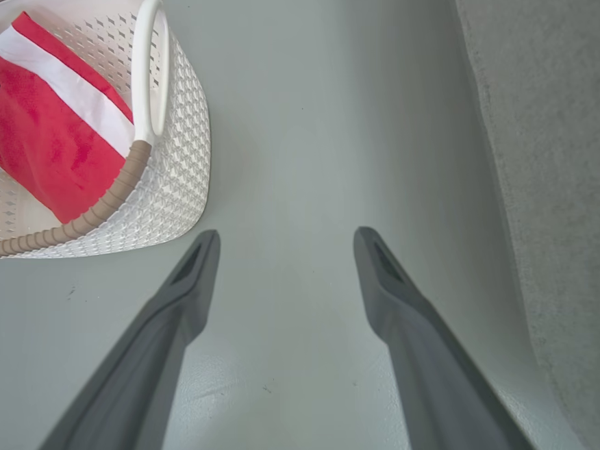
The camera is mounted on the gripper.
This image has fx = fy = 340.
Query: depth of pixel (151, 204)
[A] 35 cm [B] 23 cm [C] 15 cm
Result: B
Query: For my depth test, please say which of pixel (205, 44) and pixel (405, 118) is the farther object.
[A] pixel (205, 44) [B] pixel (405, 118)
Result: A
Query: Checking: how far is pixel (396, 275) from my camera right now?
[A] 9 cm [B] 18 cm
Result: A
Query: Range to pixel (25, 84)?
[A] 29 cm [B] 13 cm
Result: A
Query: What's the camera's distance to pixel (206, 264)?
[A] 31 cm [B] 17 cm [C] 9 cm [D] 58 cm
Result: C
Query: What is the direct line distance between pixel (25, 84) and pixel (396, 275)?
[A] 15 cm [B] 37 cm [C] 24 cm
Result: B
